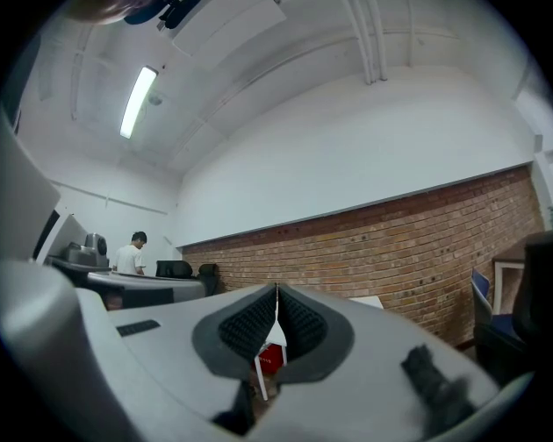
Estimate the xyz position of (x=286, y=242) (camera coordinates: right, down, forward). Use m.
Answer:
(0.096, 0.205, 1.245)

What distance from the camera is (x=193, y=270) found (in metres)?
2.060

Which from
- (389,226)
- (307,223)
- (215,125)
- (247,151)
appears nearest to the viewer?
(389,226)

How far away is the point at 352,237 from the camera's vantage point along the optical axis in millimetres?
955

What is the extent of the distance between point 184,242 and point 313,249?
2.201m

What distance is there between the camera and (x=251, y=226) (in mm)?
1322

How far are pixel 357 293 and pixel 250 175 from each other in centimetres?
155.2

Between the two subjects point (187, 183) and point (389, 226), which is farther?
point (187, 183)

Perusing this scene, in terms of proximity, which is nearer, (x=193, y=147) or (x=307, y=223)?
(x=307, y=223)

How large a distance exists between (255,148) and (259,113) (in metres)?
0.725

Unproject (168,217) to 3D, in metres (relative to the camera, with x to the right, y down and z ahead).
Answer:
(-2.336, -0.061, 2.402)

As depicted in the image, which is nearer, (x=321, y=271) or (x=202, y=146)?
(x=321, y=271)

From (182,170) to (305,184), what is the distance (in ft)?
10.181

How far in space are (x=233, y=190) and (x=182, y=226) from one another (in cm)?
152.9

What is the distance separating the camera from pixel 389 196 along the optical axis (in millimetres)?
746

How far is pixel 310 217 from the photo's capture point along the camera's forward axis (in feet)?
3.415

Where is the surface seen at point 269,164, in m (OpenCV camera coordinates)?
(-0.071, -0.610, 1.358)

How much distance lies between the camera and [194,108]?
1.474 m

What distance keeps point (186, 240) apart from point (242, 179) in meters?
1.535

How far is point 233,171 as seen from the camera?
1.677 metres

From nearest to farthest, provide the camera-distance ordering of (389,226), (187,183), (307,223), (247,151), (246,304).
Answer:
(246,304)
(389,226)
(307,223)
(247,151)
(187,183)

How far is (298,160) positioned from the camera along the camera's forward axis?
1.178 m

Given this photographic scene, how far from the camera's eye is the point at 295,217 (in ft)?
3.590
